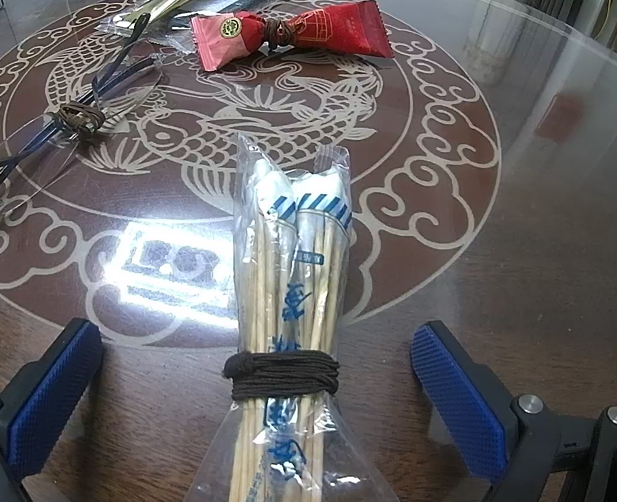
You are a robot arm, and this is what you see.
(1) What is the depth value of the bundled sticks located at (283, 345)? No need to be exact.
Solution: approximately 9 cm
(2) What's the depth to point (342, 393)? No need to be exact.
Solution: approximately 11 cm
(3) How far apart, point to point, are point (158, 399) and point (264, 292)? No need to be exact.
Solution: approximately 5 cm
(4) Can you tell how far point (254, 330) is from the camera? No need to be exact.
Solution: approximately 9 cm
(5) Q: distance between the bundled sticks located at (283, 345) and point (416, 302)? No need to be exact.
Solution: approximately 6 cm
